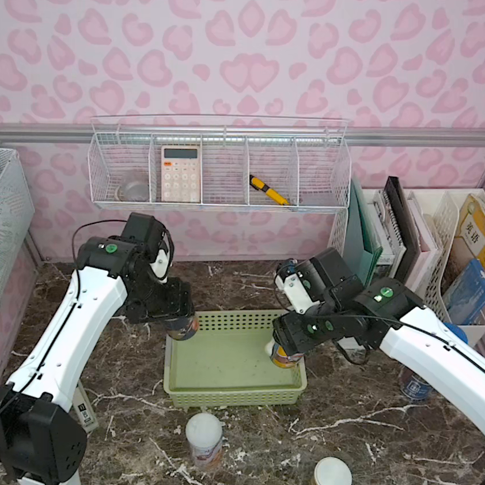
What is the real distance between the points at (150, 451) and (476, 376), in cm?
63.7
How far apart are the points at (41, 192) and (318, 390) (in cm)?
84.5
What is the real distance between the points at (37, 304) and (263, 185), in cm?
66.3
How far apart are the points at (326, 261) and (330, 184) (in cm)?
51.6
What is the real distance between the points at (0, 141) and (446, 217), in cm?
103.3
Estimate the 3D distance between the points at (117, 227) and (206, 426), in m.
0.641
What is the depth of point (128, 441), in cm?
90.1
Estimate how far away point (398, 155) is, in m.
1.036
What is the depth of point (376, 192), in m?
0.992
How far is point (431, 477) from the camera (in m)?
0.849
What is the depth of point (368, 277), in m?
0.856
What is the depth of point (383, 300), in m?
0.532
